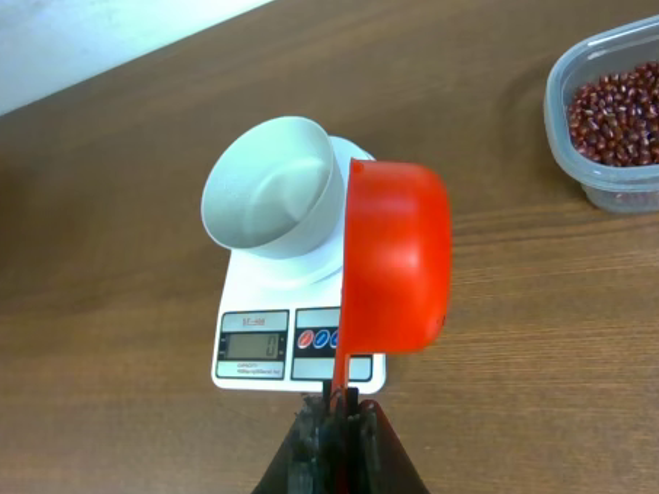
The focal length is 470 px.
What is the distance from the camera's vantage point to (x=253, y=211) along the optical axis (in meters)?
0.419

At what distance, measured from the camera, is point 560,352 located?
29.9cm

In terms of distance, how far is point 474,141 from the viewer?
1.306ft

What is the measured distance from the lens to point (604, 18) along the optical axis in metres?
0.392

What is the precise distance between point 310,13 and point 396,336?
1.896 ft

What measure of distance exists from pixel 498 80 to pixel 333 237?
0.208 meters

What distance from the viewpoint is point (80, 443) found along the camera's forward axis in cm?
45.9

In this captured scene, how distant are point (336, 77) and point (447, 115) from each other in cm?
15.0

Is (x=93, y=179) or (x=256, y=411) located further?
(x=93, y=179)

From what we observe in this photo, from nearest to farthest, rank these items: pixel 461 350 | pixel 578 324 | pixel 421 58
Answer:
pixel 578 324
pixel 461 350
pixel 421 58

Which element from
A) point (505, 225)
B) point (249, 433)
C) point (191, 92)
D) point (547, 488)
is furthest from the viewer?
point (191, 92)

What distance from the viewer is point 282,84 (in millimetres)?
554

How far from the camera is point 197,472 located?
38.6cm

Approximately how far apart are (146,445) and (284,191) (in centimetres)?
25.6

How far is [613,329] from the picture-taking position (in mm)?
290

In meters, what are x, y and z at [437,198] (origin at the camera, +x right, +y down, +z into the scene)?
(0.026, -0.012, 0.113)

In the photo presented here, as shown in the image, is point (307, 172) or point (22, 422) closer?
point (307, 172)

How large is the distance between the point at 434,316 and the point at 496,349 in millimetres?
234

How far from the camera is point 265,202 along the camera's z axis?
1.377 feet

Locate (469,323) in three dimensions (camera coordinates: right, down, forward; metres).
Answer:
(0.100, 0.055, 0.335)

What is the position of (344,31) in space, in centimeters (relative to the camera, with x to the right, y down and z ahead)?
(1.7, -25.0, 54.5)

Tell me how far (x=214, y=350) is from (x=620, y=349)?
30.6cm
